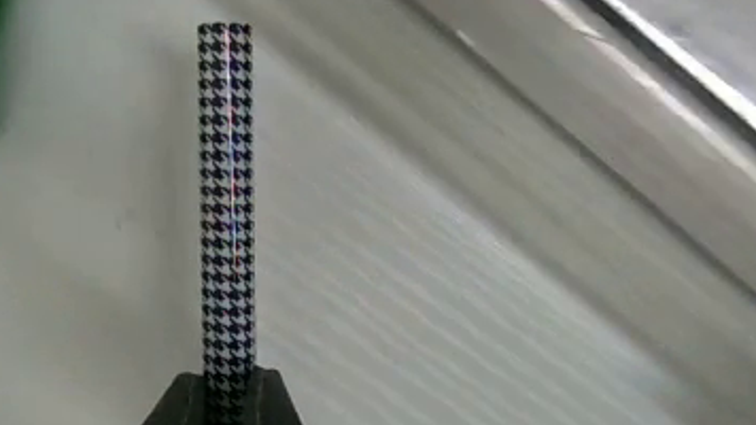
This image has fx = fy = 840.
Input: Give the straight-line distance between the slim black-and-white checked pencil and the tool tip. Give it in centimeters.
Output: Around 6.0 centimeters
